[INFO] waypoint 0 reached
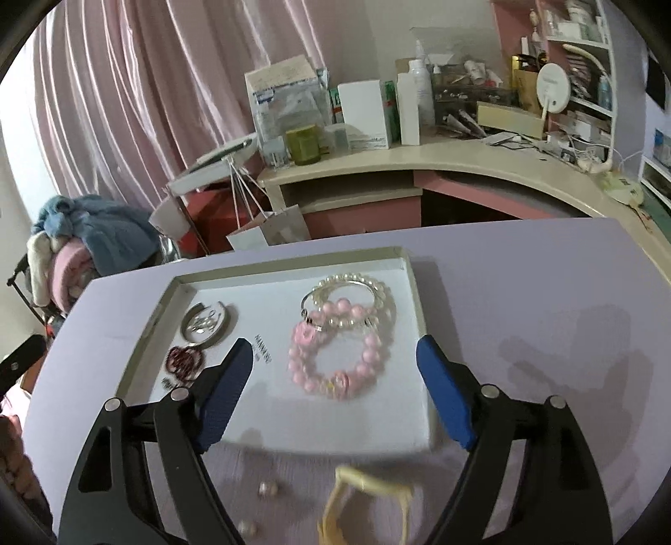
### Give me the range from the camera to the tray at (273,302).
26.9 cm.

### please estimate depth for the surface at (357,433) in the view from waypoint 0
15.7 cm.

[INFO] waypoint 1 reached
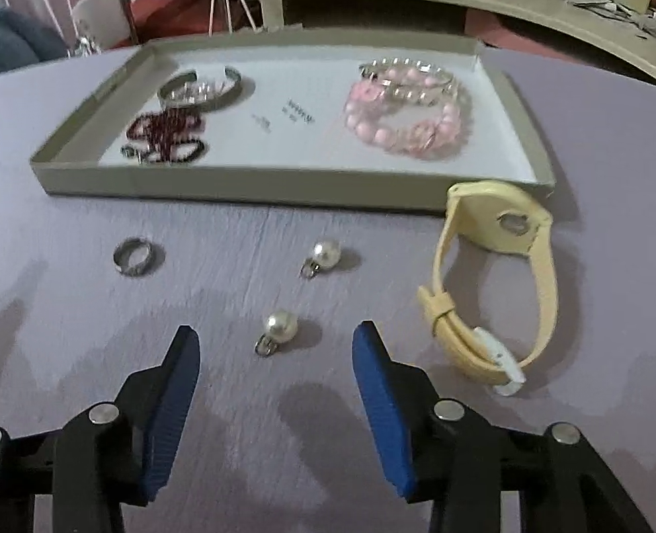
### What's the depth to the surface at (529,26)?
55.3 cm.

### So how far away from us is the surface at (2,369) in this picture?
14.2 cm.

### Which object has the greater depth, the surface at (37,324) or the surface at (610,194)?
The surface at (610,194).

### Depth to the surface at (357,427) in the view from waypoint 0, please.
15.9 cm.

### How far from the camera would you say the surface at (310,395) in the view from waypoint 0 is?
18.6 cm.

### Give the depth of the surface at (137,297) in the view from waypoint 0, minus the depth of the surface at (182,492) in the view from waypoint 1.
22.5 cm.

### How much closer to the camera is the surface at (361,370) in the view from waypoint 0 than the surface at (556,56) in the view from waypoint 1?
34.2 cm.

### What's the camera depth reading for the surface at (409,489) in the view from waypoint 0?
9.8 cm.

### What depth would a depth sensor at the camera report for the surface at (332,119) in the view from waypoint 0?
59.1 cm.

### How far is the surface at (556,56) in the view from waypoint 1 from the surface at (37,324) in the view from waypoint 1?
73.3 cm.

